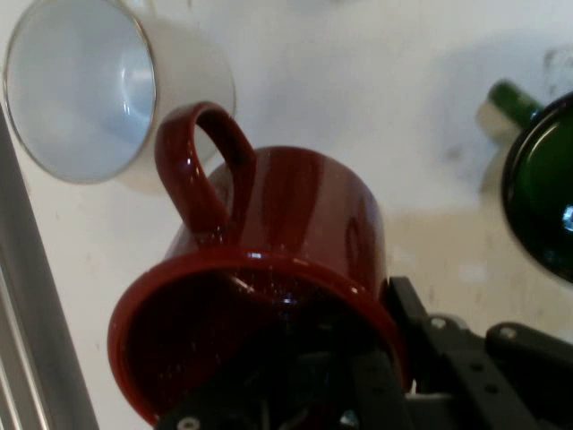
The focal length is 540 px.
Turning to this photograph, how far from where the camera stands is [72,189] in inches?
17.38

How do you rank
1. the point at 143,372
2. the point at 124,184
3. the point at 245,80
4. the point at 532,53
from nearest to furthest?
the point at 143,372 < the point at 532,53 < the point at 245,80 < the point at 124,184

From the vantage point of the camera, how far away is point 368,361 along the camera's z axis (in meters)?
0.112

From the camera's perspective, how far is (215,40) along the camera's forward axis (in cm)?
37.2

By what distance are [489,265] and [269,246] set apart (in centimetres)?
23.1

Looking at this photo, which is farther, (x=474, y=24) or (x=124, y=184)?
(x=124, y=184)

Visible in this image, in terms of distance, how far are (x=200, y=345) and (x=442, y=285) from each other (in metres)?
0.191

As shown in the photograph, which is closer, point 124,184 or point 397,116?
point 397,116

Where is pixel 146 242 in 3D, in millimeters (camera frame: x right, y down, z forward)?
(-109, 22, 420)

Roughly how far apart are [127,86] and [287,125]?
121 mm

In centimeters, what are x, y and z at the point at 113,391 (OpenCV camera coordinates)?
(-14.6, 14.9, 46.0)

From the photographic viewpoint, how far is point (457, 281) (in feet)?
1.095

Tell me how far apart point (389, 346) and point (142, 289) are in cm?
6.5

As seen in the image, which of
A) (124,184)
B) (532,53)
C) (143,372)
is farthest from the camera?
(124,184)

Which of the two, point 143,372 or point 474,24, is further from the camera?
point 474,24

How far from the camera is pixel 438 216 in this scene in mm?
332

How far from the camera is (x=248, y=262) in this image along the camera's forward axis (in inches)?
5.06

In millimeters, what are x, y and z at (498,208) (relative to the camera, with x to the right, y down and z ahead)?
(123, -4, 318)

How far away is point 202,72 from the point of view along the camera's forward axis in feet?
1.243

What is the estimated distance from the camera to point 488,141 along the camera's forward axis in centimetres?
31.5

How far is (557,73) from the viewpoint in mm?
296

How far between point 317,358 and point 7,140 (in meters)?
0.418

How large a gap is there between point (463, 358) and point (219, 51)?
1.004 ft
